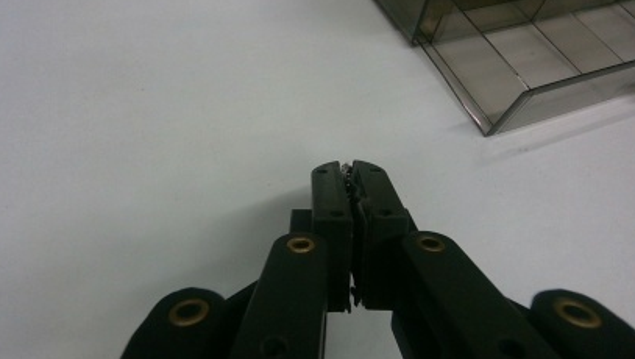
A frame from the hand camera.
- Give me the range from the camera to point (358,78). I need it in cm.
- 17.9 cm
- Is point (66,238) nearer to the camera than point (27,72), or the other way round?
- point (66,238)
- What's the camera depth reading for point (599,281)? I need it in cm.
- 13.0 cm
